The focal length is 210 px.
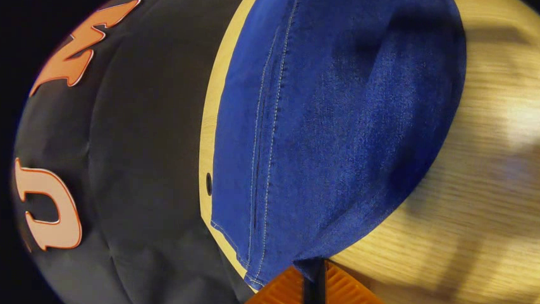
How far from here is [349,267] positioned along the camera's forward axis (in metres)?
0.107

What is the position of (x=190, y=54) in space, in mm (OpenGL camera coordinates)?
(-217, 285, -437)

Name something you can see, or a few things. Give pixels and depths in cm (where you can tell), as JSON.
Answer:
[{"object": "counter", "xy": [517, 199]}, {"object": "blue jeans", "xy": [327, 117], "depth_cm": 11.6}]

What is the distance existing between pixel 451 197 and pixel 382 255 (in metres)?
0.057

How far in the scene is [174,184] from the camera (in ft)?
1.702

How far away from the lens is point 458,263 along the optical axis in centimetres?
4.8

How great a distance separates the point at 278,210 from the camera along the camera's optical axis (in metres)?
0.161

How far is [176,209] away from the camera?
0.531 metres

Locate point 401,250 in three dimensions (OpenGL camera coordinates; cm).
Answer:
(6.8, -5.9, -7.8)

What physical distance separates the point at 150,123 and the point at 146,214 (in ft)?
0.901

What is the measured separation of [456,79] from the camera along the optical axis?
0.179ft

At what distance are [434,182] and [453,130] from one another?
30 millimetres

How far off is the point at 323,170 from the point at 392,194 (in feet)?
0.149

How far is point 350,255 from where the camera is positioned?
4.22 inches

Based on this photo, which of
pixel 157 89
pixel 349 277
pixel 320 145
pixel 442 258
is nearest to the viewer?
pixel 442 258

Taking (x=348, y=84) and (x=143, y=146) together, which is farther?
(x=143, y=146)

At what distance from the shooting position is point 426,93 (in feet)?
0.213

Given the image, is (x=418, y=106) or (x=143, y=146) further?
(x=143, y=146)
